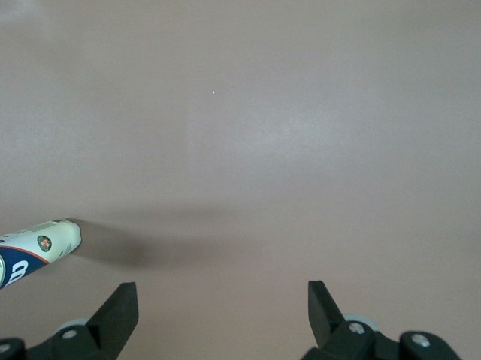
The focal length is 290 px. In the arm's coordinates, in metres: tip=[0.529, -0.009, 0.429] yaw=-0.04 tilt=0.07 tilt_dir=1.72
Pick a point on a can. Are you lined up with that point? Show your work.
Can: pixel (37, 244)
Where the gripper would land: (237, 201)
Offset right in the image ≈ -0.306 m
Offset up in the image ≈ -0.046 m
Image right, in the arm's axes = (cos(yaw), sin(yaw)) = (cos(-0.04), sin(-0.04)) = (0.999, -0.040)
Image up, in the arm's axes = (-sin(yaw), cos(yaw)) = (0.040, 0.999)
Move = offset right × image right + offset up × image up = -0.306 × (0.999, -0.040) + (-0.046) × (0.040, 0.999) = (-0.308, -0.034) m
New position = tip + move = (0.529, -0.009) + (-0.308, -0.034) = (0.221, -0.043) m
Length of the move = √((-0.308)² + (-0.034)²) = 0.310 m
Lined up (within 0.02 m)? 0.310 ≥ 0.02, so no
